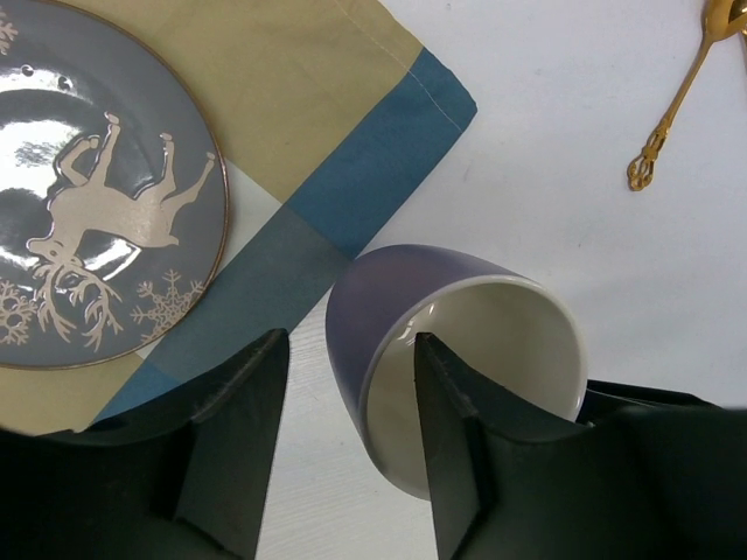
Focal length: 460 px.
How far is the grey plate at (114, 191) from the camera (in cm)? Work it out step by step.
Physical size ≈ 19.9 cm
Edge pixels: (113, 28), (113, 357)
Size in pixels = 357 - 28 = 329 px
Depth = focal length * physical size / size in pixels = 460 * 19.9 / 329 = 27.8 cm
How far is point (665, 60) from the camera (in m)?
0.370
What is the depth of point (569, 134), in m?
0.361
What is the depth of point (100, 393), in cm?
30.1
